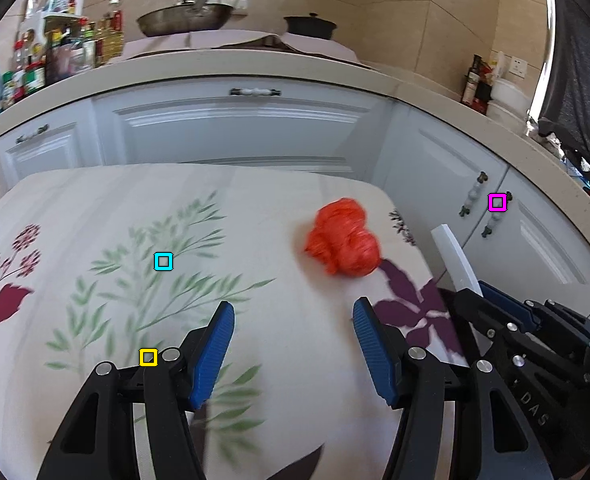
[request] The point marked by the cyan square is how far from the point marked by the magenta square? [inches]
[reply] ~22.6 inches.
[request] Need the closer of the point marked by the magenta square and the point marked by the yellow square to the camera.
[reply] The point marked by the yellow square.
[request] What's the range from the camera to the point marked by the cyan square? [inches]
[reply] ~7.7 inches.
